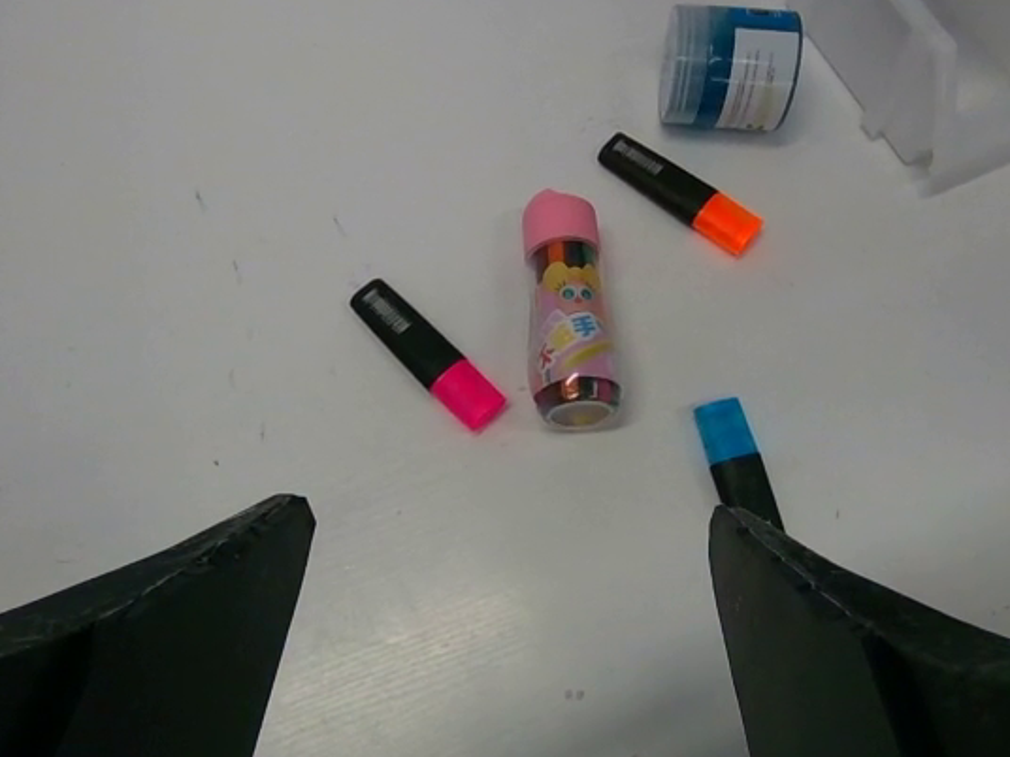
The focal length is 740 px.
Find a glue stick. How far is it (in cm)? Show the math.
Location: (568, 334)
Endpoints: (548, 190), (580, 431)
Span in the image = √((580 − 548)² + (431 − 190)²) = 243 px
Physical span ≈ 13.2 cm
Depth = focal length × physical span / span in the image = 740 × 13.2 / 243 = 40.2 cm
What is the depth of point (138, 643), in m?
0.088
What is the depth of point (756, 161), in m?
0.452
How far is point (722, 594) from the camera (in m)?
0.138
